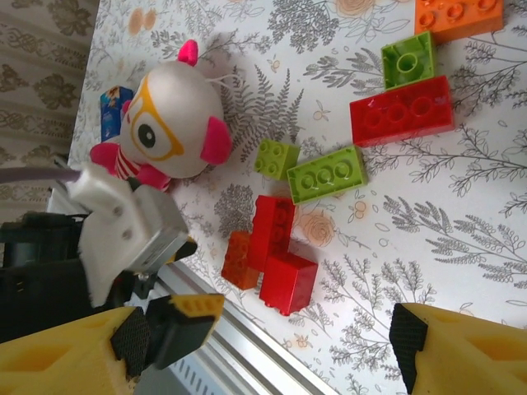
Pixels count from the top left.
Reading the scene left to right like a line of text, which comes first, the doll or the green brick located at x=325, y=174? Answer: the doll
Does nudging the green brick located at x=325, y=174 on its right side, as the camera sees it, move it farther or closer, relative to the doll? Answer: closer
